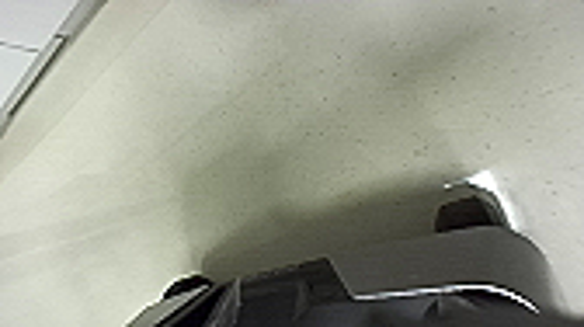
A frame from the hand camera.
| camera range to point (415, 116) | 529 mm. |
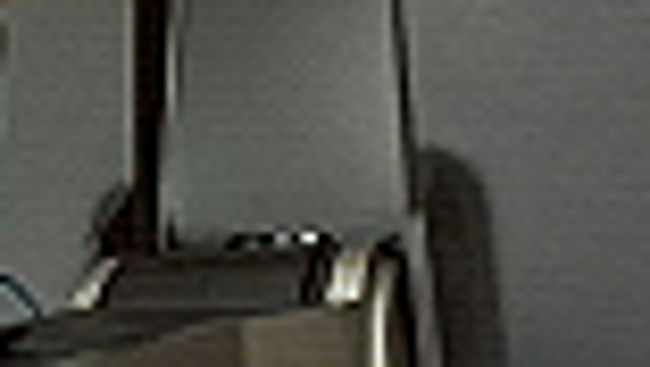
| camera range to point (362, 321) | 352 mm. |
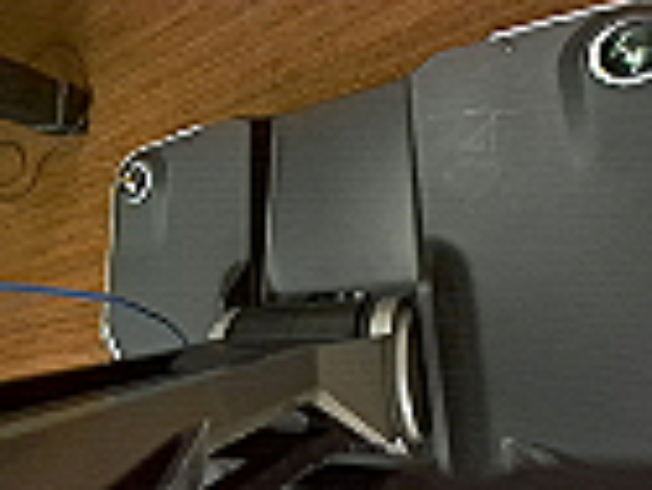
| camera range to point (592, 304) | 387 mm. |
